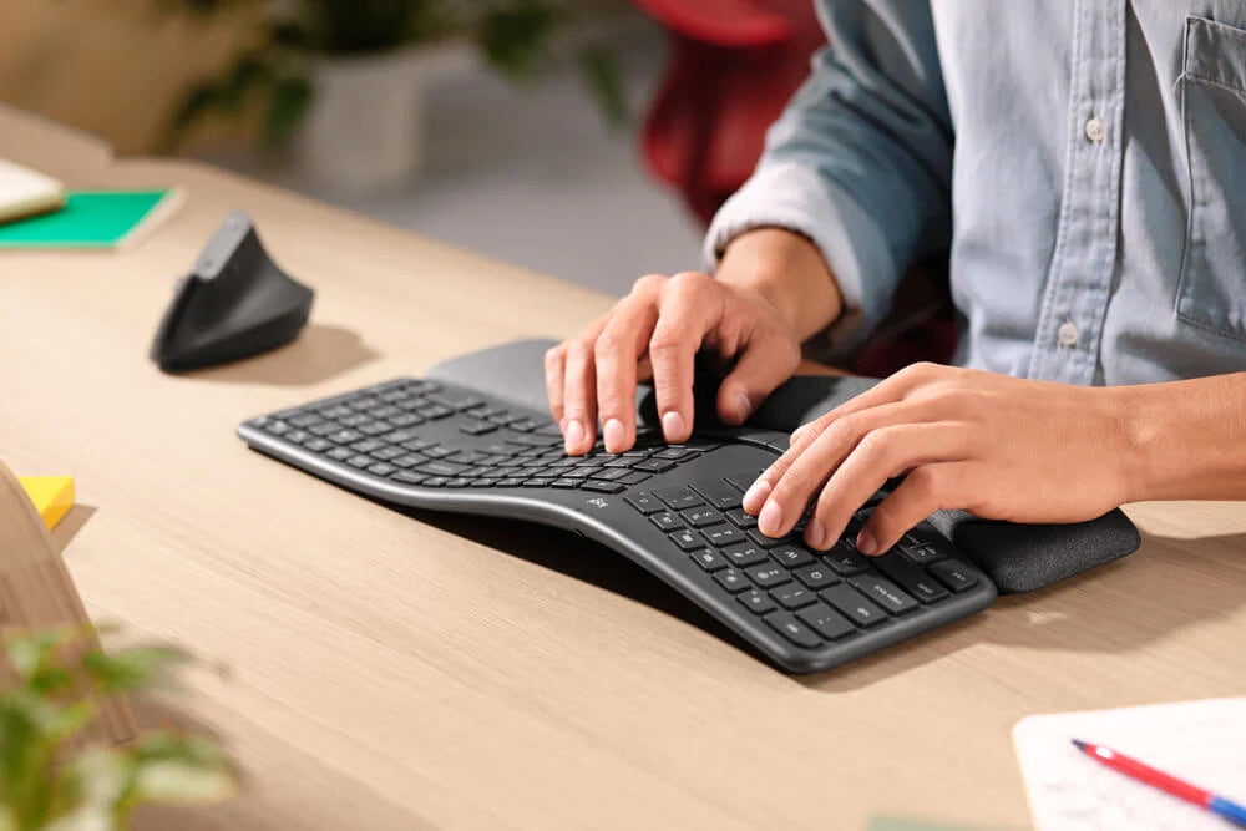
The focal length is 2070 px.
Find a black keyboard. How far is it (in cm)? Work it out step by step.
Location: (637, 516)
Edges: (244, 422), (979, 609)
Span in the image = sqrt((979 - 244)^2 + (609 - 422)^2) = 758 px
Actual span ≈ 36.5 cm
Depth = focal length * actual span / span in the image = 2070 * 36.5 / 758 = 99.7 cm
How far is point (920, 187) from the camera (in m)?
1.391
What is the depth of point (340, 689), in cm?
91.4
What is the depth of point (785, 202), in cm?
130.9
